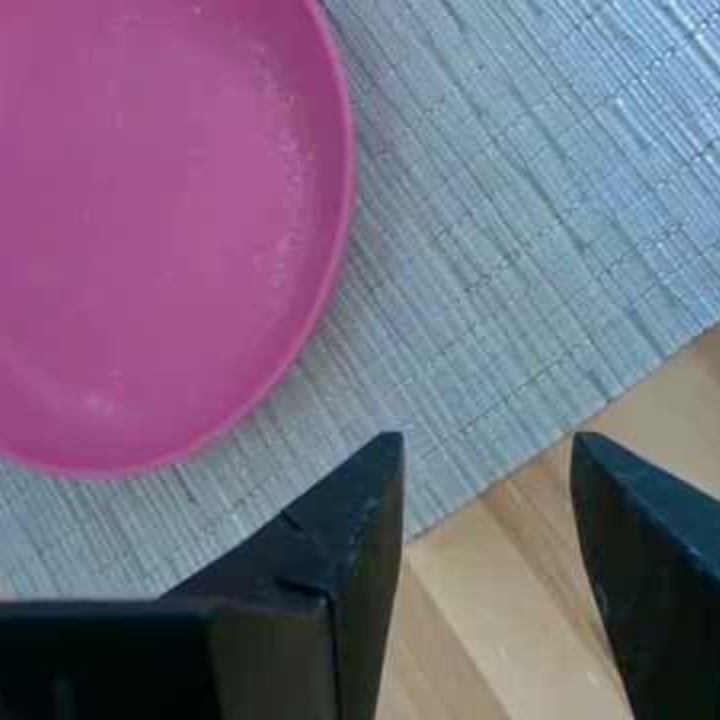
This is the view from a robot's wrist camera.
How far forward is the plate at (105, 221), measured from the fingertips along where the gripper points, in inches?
5.7 inches
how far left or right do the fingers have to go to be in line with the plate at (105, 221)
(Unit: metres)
left: 0.134 metres
